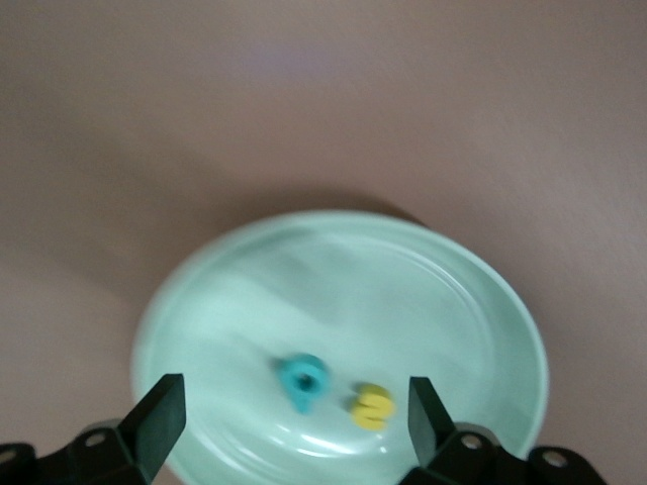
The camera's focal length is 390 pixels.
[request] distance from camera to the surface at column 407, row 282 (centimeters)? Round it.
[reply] 19cm
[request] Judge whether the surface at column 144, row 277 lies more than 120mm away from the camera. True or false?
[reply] true
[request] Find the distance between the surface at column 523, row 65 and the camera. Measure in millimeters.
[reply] 160mm
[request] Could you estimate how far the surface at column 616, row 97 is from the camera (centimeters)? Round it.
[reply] 16cm
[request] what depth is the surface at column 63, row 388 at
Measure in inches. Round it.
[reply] 9in
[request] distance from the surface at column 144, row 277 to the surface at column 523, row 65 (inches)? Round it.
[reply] 8in
